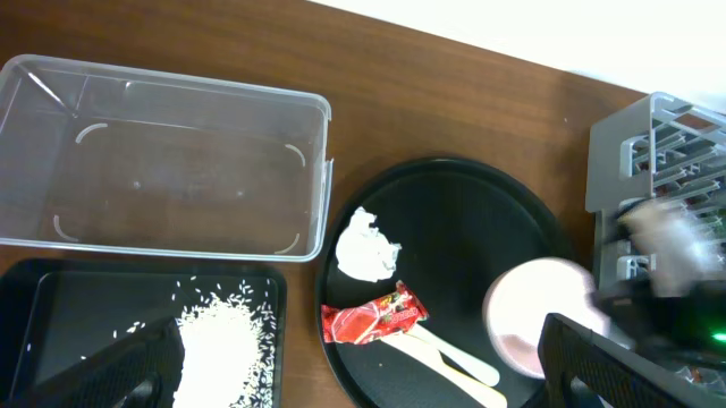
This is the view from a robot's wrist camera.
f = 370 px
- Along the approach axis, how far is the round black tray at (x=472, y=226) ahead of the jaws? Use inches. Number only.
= 14.9
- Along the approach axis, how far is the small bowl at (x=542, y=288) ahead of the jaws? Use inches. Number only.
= 10.5
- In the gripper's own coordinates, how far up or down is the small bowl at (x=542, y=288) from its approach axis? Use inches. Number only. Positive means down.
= +7.9
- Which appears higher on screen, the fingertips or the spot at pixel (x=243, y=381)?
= the fingertips
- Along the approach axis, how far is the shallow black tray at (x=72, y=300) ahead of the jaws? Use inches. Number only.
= 9.1
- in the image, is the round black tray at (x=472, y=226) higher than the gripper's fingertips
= yes
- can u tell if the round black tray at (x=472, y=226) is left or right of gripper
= right
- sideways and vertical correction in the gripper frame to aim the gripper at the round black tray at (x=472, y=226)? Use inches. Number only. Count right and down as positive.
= (+5.8, +7.1)
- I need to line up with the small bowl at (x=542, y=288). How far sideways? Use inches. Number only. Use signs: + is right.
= +8.0
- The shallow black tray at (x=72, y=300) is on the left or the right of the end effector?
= left
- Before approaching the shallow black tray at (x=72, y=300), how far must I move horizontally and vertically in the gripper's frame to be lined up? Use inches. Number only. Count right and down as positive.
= (-12.4, +7.5)
